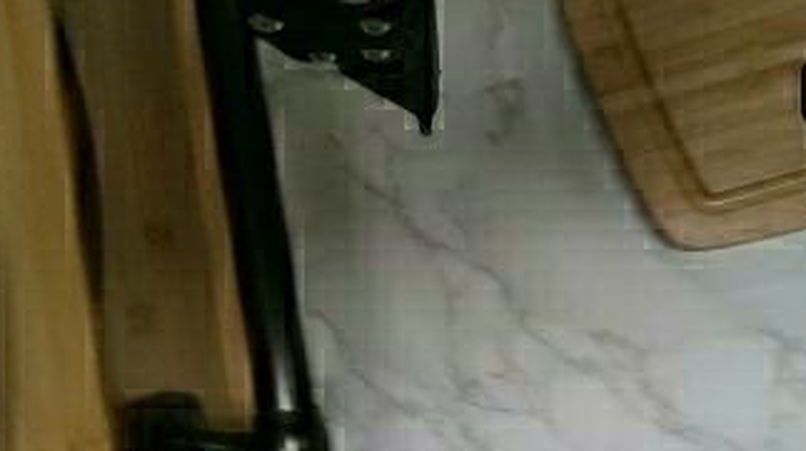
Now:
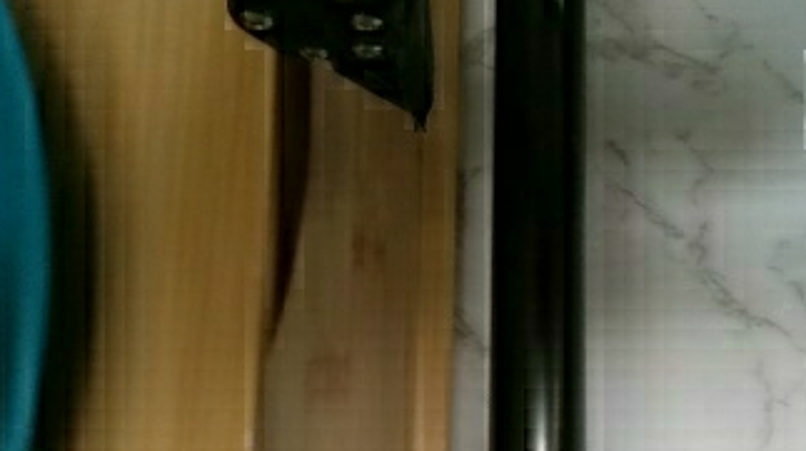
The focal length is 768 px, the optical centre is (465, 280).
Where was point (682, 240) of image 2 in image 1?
[385, 199]
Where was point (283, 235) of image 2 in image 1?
[96, 241]
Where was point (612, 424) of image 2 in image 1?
[357, 327]
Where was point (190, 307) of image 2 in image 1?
[47, 290]
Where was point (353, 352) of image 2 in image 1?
[160, 304]
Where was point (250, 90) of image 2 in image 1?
[60, 161]
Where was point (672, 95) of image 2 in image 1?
[367, 103]
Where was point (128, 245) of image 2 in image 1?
[2, 260]
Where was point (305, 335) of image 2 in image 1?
[123, 297]
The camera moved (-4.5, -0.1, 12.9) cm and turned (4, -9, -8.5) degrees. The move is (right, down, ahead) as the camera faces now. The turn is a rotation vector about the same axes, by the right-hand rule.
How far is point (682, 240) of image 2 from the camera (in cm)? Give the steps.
In image 1: (385, 199)
Lens distortion: small
Without the rotation = (385, 199) rotated by (-4, 9, 8.5) degrees = (514, 251)
Shift in x = 514 − 682 = -168 px
Pixels from centre = 514 − 465 = 49 px
Depth = (focal length × move right − pixels from centre × move ahead) ÷ shift = (768 × (-4.5) − 49 × 12.9) ÷ (-168) = (-3456 − 632.1) ÷ (-168) = -4088.1 ÷ (-168) = 24.3 cm
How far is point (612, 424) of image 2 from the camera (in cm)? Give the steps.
In image 1: (357, 327)
Lens distortion: small
Without the rotation = (357, 327) rotated by (-4, 9, 8.5) degrees = (468, 373)
Shift in x = 468 − 612 = -144 px
Pixels from centre = 468 − 465 = 3 px
Depth = (focal length × move right − pixels from centre × move ahead) ÷ shift = (768 × (-4.5) − 3 × 12.9) ÷ (-144) = (-3456 − 38.7) ÷ (-144) = -3494.7 ÷ (-144) = 24.3 cm
